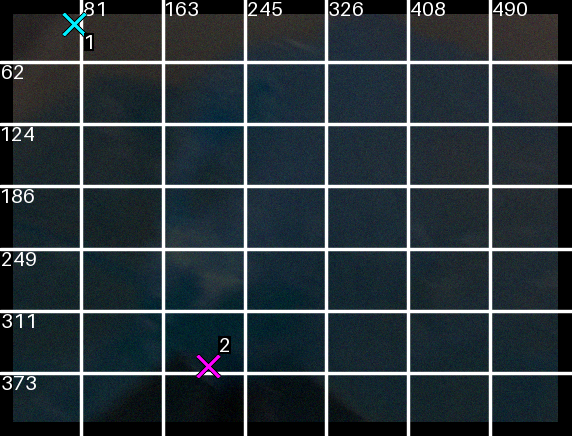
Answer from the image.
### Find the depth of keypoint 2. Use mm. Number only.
98

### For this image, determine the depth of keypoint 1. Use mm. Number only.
154

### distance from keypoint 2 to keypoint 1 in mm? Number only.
101

